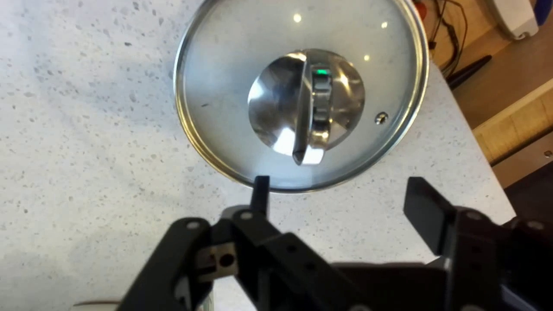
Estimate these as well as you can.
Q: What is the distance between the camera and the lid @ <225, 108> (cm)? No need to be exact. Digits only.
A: 22
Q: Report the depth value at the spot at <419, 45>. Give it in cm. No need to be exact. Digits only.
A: 21
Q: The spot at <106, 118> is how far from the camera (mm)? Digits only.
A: 225
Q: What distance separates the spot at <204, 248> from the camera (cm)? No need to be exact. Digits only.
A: 10
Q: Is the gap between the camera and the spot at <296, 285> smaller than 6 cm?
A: no
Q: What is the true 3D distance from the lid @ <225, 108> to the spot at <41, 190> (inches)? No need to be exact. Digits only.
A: 7
